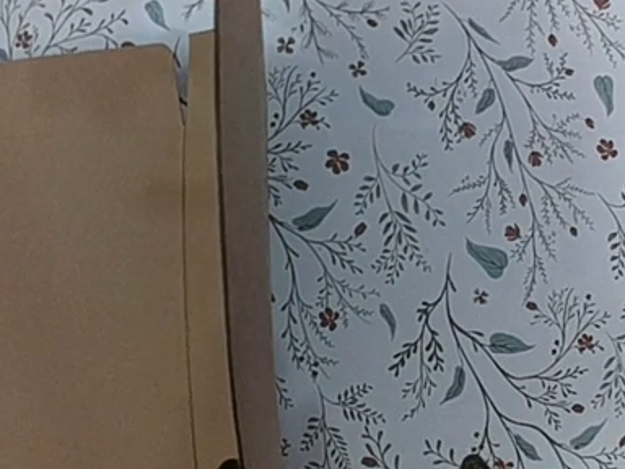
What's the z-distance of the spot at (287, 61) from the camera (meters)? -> 0.380 metres
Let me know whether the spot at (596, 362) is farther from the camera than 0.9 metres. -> no
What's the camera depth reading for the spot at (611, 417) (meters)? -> 0.349 metres
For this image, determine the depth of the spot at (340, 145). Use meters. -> 0.373 metres
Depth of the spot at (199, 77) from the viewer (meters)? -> 0.374 metres
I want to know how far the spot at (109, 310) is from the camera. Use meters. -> 0.358 metres
